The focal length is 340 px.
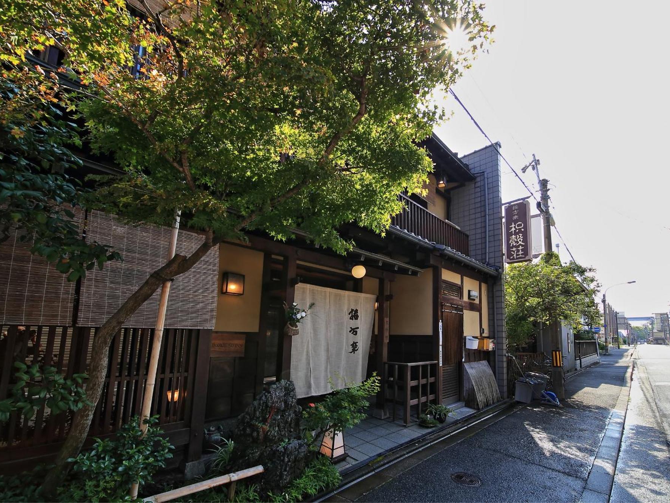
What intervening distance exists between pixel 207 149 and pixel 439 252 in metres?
6.67

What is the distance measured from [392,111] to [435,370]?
6922 mm

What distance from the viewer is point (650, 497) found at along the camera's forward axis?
476 centimetres

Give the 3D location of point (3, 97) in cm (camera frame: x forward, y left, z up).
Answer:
(296, 283, 131)

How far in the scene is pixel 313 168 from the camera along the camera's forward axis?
11.2ft

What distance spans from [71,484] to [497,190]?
1200cm

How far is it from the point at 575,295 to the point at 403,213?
9.25 metres

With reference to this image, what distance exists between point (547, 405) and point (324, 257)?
29.4 ft

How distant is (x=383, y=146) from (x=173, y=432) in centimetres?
448

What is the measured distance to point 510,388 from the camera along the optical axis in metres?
11.1

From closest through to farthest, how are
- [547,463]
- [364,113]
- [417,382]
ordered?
[364,113] → [547,463] → [417,382]

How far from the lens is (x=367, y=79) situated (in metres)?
3.60

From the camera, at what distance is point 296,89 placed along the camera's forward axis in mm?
3282

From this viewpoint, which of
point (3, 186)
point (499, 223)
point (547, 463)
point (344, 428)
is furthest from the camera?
point (499, 223)

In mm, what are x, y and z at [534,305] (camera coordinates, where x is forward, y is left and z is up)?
(12515, -7563, -2025)

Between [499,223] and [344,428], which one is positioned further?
[499,223]

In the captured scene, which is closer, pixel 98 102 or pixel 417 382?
pixel 98 102

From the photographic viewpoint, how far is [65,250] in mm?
2653

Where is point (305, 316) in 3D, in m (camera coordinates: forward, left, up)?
(6.34, 0.54, -1.22)

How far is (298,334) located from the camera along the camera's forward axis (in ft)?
21.3

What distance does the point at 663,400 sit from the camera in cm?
1157

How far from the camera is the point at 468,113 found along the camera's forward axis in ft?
31.2

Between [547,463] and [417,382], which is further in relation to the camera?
[417,382]
